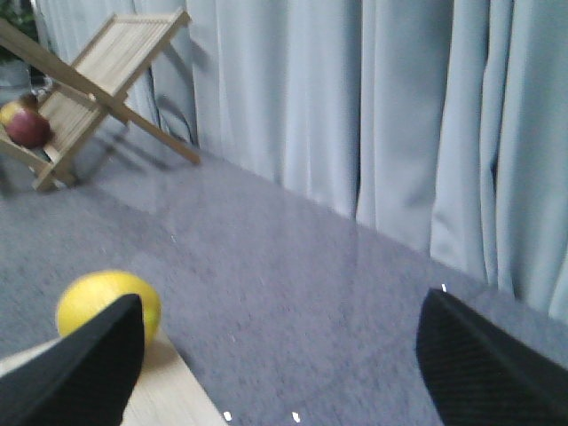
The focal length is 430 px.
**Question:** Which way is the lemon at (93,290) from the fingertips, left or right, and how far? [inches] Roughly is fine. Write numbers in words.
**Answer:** left by six inches

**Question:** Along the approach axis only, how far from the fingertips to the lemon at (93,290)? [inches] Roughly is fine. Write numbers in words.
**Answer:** seven inches

